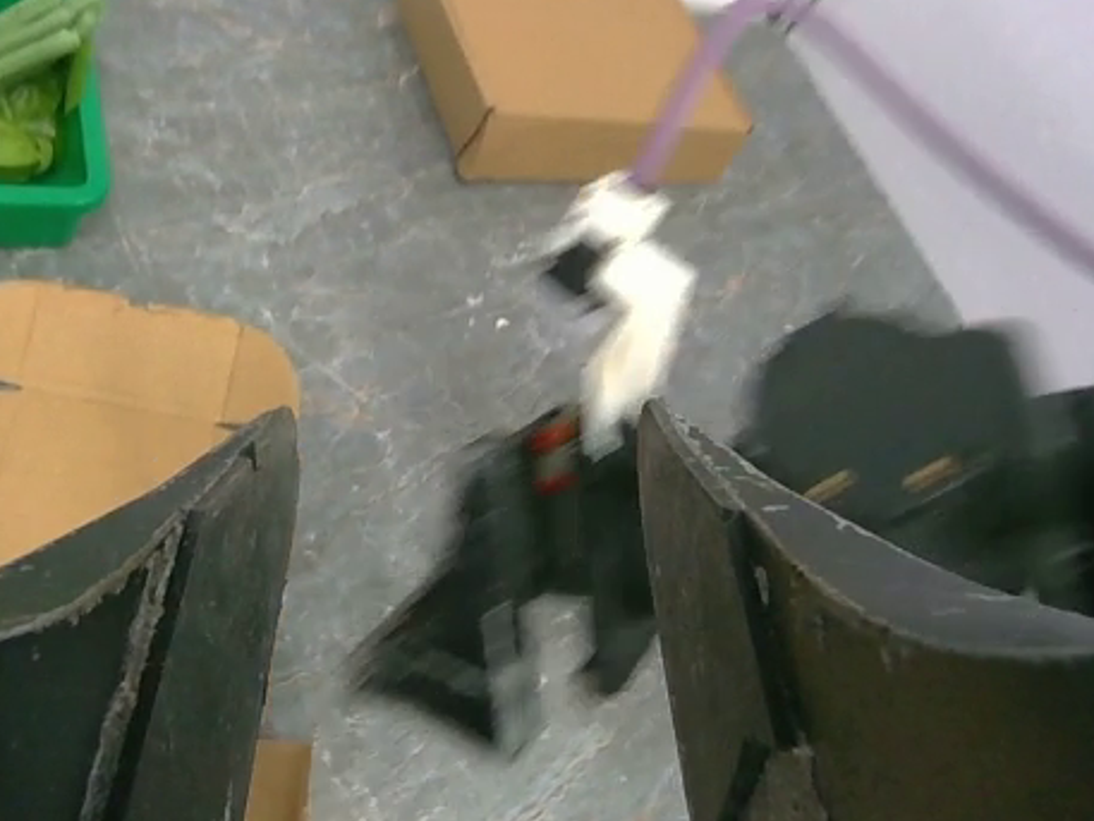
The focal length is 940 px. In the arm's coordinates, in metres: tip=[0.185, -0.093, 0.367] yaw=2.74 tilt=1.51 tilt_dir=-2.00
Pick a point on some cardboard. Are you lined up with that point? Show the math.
Cardboard: at (120, 393)
Spot straight below the gripper: (159, 798)
Error right in the picture ≈ -0.058 m
Error up in the picture ≈ 0.192 m
Picture right, in the arm's axes = (cos(yaw), sin(yaw)) = (cos(2.74), sin(2.74)) = (-0.920, 0.391)
Picture up, in the arm's axes = (-sin(yaw), cos(yaw)) = (-0.391, -0.920)
Move = error right · picture right + error up · picture up = -0.058 · (-0.920, 0.391) + 0.192 · (-0.391, -0.920) = (-0.022, -0.199) m
Target = tip + move = (0.185, -0.093) + (-0.022, -0.199) = (0.163, -0.292) m
Length of the move = √((-0.022)² + (-0.199)²) = 0.200 m
Lined up (within 0.02 m)? 0.200 ≥ 0.02, so no
